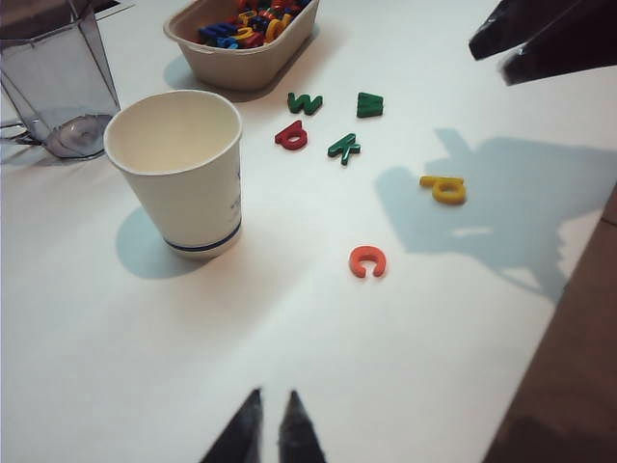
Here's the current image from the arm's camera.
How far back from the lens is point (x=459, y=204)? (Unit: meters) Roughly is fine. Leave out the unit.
0.32

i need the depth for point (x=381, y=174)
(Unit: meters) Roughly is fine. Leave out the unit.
0.34

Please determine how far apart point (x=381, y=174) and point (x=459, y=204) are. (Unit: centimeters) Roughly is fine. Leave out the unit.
6

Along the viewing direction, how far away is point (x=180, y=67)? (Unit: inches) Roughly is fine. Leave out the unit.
17

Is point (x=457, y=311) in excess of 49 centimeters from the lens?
no

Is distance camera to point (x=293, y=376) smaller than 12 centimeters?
no

